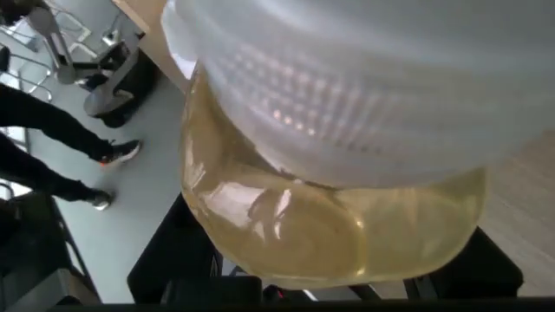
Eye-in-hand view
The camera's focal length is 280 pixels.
The spot at (81, 223) closer than 0.85 metres to the lens? Return a boolean.
false
If you stretched a string from the spot at (153, 158) straight to the spot at (81, 223), how long would it be, in m?
0.59 metres
Give the 3D distance separating the spot at (130, 191) and the spot at (528, 184). Use m.
1.72 metres
Say the depth of the spot at (528, 184). Use m.
0.29 metres
